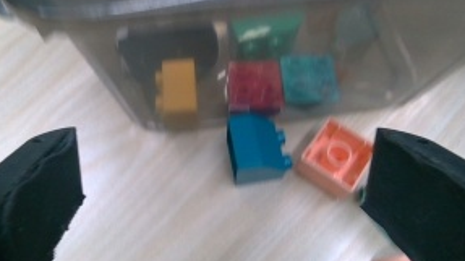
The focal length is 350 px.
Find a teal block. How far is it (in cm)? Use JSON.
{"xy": [307, 70], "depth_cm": 16.6}
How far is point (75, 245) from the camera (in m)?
0.204
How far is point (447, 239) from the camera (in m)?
0.070
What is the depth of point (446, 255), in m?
0.070
